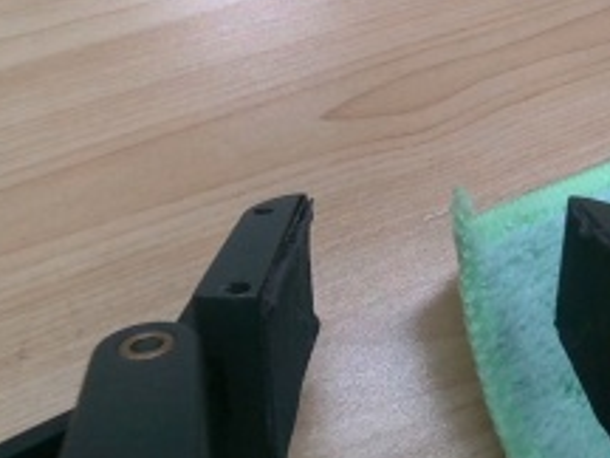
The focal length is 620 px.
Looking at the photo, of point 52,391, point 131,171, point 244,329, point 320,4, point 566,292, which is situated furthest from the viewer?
point 320,4

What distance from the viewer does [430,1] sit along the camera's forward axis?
7.02 inches

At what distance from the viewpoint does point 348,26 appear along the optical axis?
174mm

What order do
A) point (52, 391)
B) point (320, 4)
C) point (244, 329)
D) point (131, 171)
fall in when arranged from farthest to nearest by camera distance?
point (320, 4) > point (131, 171) > point (52, 391) > point (244, 329)

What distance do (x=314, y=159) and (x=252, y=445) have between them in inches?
3.33

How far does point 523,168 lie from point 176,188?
0.08 meters

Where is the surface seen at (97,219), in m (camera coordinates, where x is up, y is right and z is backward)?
(0.002, -0.045, -0.145)

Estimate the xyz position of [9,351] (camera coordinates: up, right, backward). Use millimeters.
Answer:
(-25, -58, -131)

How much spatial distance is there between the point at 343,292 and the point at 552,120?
0.244ft

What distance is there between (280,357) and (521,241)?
0.228 ft

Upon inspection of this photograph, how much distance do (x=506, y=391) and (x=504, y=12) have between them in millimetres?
117

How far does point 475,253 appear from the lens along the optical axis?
125mm

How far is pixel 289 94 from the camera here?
0.16m

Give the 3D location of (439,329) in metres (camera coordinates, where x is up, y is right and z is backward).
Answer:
(-0.022, 0.029, -0.129)

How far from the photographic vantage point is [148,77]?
165 millimetres

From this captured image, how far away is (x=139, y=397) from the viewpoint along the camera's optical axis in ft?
0.22

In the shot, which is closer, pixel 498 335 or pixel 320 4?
pixel 498 335

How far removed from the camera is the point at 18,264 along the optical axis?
0.461 ft

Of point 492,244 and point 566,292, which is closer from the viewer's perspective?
point 566,292

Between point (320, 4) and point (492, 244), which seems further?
point (320, 4)

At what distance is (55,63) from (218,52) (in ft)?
0.13

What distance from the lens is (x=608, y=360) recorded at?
0.272 ft

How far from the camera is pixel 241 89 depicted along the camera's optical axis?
0.16 m
